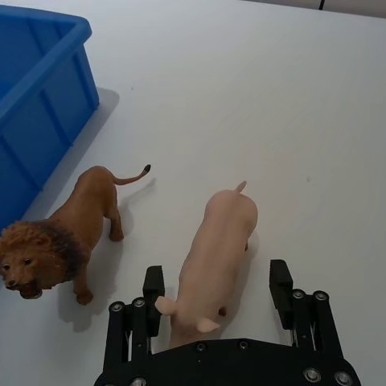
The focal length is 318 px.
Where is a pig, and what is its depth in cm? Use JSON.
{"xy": [214, 241], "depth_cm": 16.1}
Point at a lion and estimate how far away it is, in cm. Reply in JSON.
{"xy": [60, 238], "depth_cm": 14.2}
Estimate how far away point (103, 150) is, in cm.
25.8
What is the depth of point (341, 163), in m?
0.25
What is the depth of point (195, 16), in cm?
39.8
